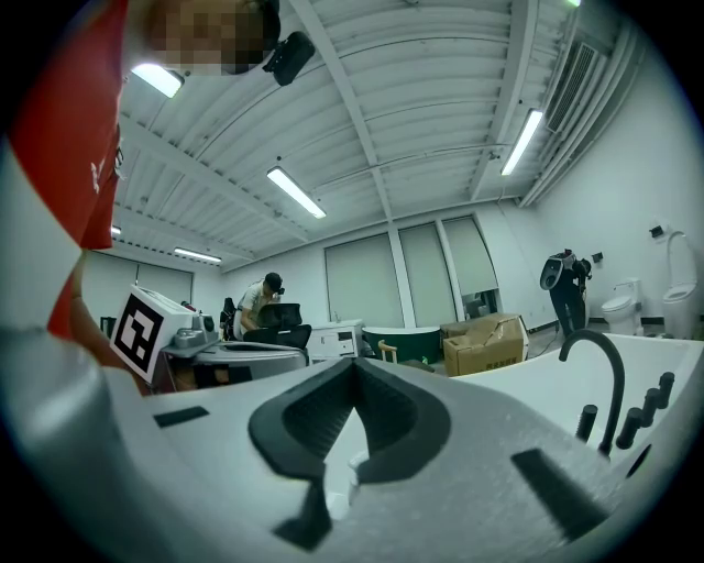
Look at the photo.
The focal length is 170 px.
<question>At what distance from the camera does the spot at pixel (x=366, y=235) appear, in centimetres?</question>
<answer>approximately 353.2 centimetres</answer>
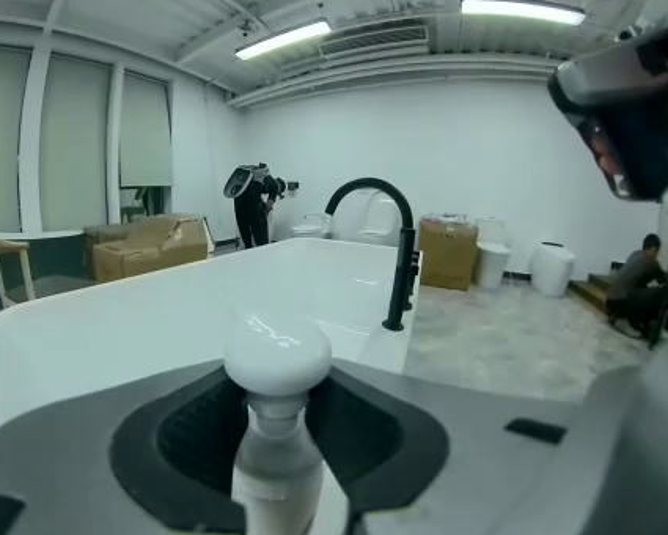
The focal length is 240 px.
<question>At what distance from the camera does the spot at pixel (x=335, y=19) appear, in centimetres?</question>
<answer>approximately 182.9 centimetres</answer>
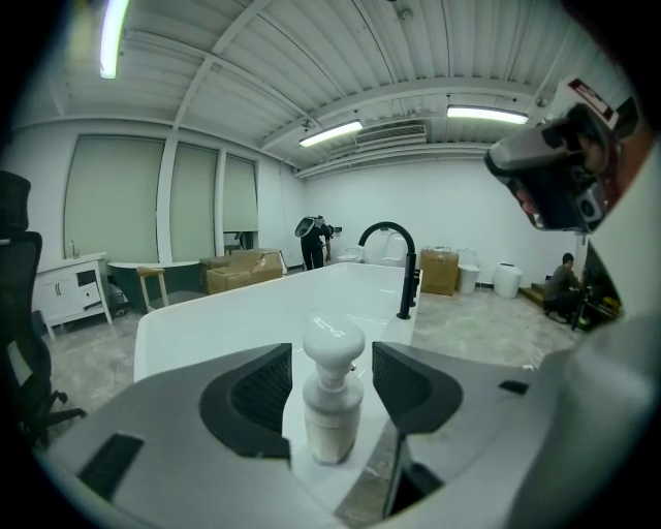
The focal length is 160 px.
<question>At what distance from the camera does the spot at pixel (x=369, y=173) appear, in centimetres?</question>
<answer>approximately 313.5 centimetres</answer>
